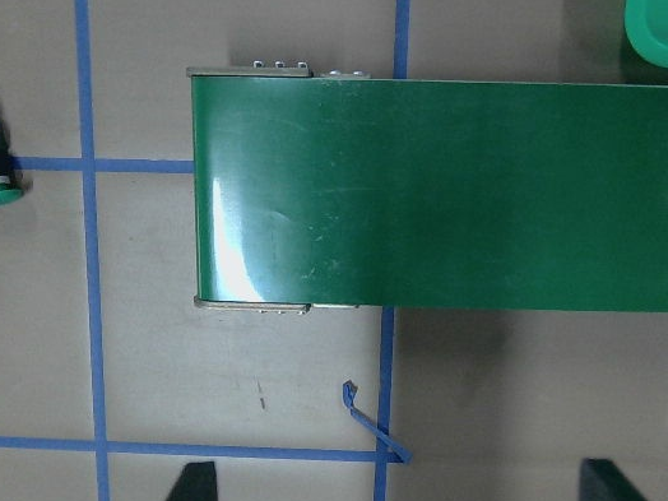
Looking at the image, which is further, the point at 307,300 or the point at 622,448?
the point at 622,448

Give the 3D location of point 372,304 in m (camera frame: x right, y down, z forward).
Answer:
(0.027, 0.037, 0.401)

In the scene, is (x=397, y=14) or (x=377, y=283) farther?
(x=397, y=14)

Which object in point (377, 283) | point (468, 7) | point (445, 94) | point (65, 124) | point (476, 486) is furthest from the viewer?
point (476, 486)

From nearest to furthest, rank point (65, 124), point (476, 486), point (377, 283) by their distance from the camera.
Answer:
point (377, 283) → point (65, 124) → point (476, 486)

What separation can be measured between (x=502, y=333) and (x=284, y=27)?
0.294 meters

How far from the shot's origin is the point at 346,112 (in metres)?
0.380

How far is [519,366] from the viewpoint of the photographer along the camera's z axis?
479 millimetres

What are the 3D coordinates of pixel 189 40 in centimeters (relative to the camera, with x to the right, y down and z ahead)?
(-10.9, -15.8, 44.8)

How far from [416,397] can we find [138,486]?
254 mm

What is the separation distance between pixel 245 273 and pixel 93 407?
0.212 metres

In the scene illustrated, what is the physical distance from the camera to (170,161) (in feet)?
1.527

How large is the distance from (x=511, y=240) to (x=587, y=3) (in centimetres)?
19.2

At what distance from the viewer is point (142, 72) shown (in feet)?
1.491

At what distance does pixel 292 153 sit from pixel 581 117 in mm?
188

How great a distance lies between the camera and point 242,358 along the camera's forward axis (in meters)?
0.492

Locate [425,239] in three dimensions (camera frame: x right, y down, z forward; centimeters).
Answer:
(6.1, -0.8, 39.1)

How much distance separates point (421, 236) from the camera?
0.391 m

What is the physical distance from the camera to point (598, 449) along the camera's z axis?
488 mm

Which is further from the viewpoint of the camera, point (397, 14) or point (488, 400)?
point (488, 400)

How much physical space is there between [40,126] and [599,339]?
475mm

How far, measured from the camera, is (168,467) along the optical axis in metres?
0.513

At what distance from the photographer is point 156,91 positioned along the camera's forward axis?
1.497 feet
